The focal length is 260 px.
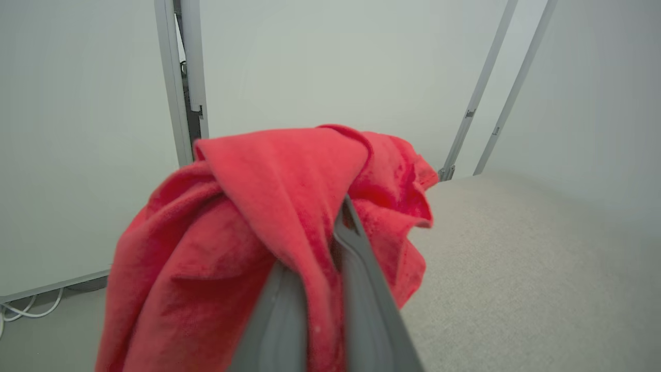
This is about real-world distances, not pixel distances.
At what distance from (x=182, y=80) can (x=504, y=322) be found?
2.395 feet

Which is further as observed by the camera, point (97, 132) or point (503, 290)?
point (97, 132)

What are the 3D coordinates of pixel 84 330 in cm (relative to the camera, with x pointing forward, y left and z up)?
(58.5, 60.0, -36.0)

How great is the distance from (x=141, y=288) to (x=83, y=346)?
0.775m

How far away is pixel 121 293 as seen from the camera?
84 millimetres

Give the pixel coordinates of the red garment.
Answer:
(248, 217)

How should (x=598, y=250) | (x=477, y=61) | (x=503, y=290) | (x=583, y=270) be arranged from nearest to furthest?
(x=503, y=290) → (x=583, y=270) → (x=598, y=250) → (x=477, y=61)

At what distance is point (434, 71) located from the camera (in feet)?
2.809

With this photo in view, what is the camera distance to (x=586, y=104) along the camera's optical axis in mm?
741

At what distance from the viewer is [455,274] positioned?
1.321ft

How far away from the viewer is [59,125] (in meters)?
0.461

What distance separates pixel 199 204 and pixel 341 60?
68.9 cm

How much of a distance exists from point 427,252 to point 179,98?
0.600 metres

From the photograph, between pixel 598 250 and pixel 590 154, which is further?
pixel 590 154

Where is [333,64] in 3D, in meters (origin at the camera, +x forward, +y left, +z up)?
(0.675, -0.014, 0.323)

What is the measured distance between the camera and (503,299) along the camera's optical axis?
1.224 ft

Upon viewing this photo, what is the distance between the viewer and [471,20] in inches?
31.99

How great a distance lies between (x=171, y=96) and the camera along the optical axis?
53.9cm
